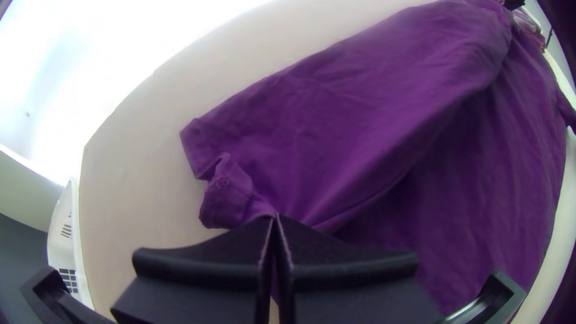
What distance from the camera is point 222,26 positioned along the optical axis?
0.937ft

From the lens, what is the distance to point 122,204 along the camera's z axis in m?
0.198

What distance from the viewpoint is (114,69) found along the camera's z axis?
1.188 ft

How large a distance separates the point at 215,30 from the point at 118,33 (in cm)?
27.7

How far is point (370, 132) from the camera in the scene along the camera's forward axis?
0.129 metres

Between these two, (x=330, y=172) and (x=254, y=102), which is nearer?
(x=330, y=172)

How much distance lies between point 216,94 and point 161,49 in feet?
1.148

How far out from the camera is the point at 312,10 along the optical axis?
0.764 feet

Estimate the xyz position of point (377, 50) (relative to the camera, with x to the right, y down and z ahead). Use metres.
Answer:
(0.096, -0.107, 0.152)

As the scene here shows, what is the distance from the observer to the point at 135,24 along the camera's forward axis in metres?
0.314

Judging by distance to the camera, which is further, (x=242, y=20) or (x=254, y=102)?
(x=242, y=20)

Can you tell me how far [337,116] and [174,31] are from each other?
470 mm

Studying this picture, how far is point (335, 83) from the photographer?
6.08 inches

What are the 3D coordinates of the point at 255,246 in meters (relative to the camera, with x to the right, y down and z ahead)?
(-0.006, 0.025, 0.061)

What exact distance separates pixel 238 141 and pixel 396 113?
121 mm

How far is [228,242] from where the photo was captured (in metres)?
0.064

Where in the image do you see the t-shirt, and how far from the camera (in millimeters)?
[360, 119], 138 millimeters

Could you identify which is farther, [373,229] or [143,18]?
[143,18]
